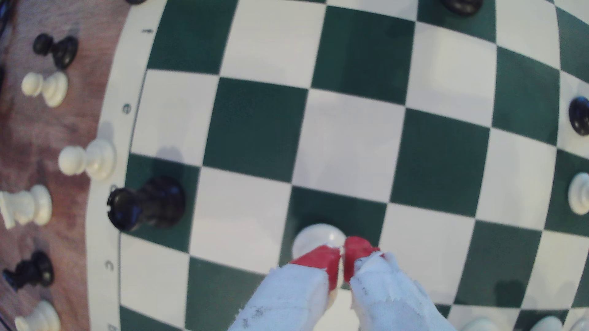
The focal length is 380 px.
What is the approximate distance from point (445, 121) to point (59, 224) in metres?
0.191

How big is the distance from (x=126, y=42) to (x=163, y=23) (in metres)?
0.021

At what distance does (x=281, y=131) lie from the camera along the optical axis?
14.3cm

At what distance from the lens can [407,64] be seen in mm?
138

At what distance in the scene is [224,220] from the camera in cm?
14.6

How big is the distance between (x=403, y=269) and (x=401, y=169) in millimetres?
39

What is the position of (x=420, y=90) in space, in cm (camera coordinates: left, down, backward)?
(-4.3, -3.2, -13.8)

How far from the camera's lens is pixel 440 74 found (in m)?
0.137

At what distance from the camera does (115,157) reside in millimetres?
149

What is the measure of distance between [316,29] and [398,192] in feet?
0.233

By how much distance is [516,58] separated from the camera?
5.25 inches

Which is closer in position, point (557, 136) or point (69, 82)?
point (557, 136)

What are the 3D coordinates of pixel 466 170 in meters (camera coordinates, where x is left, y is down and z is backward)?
(-0.061, -0.001, -0.137)

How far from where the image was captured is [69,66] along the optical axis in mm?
153

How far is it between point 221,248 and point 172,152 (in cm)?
4.4

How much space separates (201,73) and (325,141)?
0.190 ft

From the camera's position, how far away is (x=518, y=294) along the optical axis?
0.444 ft

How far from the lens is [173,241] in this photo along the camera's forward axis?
148 mm

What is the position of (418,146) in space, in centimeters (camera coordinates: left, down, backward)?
(-4.1, -1.0, -13.8)

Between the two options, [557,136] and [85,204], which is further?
[85,204]
